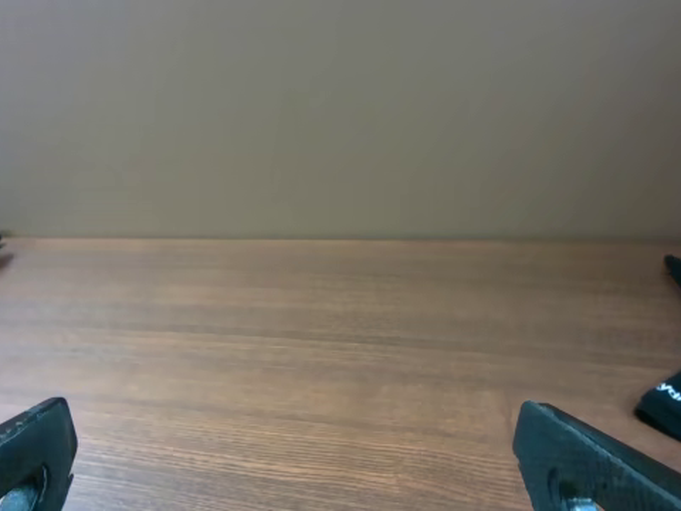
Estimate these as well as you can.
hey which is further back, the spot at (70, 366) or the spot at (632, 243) The spot at (632, 243)
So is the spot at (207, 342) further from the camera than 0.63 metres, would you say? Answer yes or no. No
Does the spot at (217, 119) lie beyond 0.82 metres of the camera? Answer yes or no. No
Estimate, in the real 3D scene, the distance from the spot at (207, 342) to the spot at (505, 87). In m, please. Approx. 0.426 metres
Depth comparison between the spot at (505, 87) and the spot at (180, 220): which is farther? The spot at (180, 220)
